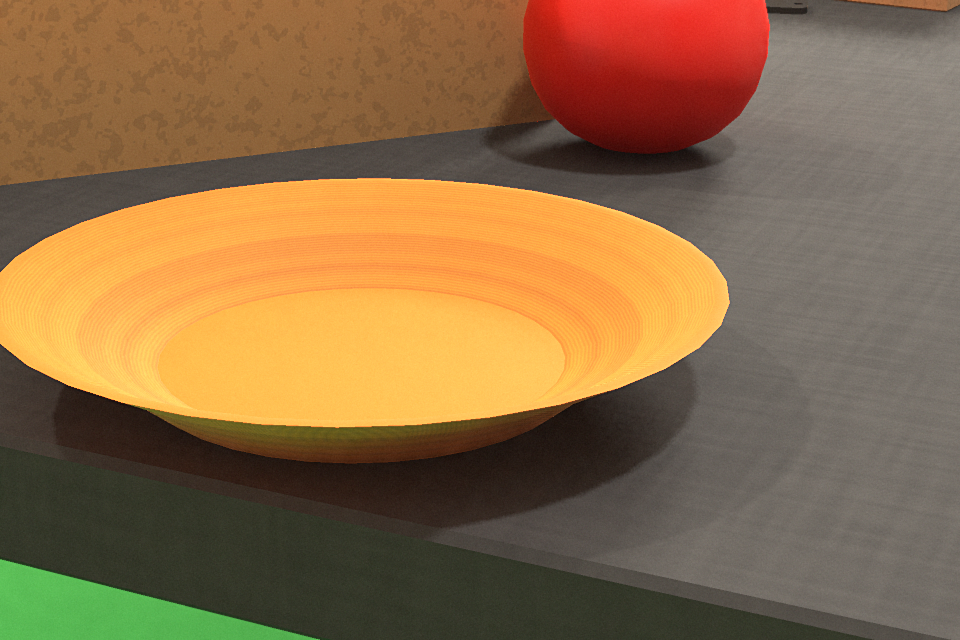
<question>distance camera the plate seen at <359, 312>
Report lengths in inches. Number only.</question>
<answer>16.9</answer>
<question>distance camera the spot at <894, 126>
Report lengths in inches. Number only.</question>
<answer>24.3</answer>
<question>How far off is the spot at <446, 177> from whoever took this picture? Report lengths in inches. Number only.</question>
<answer>21.8</answer>
<question>Range to the spot at <179, 230>? Report lengths in inches. Number only.</question>
<answer>17.5</answer>
<question>Which one's nearer, the spot at <457, 275> or the spot at <466, 174>?</question>
<answer>spot at <457, 275></answer>
<question>how far away is the spot at <100, 606> from the camera in this shot
Report lengths in inches. Number only.</question>
<answer>81.9</answer>
